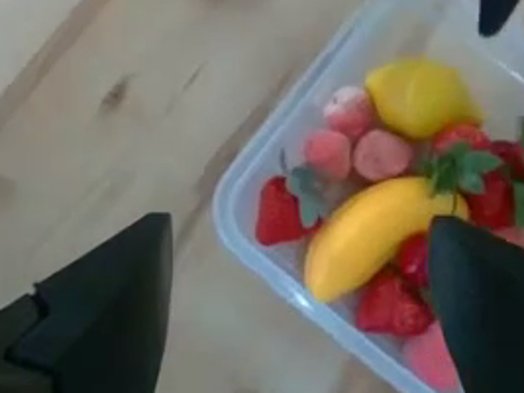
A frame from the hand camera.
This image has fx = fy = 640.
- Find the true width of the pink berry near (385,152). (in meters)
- About 0.028 m.
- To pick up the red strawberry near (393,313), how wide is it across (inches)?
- It's about 1.2 in across.
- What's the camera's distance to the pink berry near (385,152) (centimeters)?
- 32.2 cm or so.
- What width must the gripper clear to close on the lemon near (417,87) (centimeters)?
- My estimate is 4.6 cm.
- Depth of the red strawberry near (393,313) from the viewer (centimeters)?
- Somewhere near 29.7 cm.
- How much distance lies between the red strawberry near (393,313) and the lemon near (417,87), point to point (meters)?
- About 0.112 m, straight-line.
